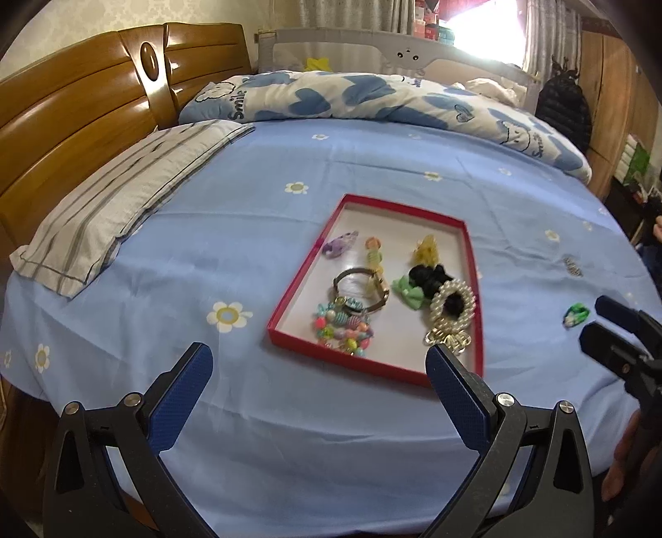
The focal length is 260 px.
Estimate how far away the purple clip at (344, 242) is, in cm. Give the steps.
Real size ~ 5.5 cm
Endpoints: (324, 255), (358, 234)
Apparent size = sqrt((358 - 324)**2 + (255 - 234)**2) = 40 px
Depth = focal length * real size / apparent size = 260 * 5.5 / 40 = 35.8 cm
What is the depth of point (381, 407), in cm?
19.8
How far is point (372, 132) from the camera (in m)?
0.726
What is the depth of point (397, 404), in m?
0.199
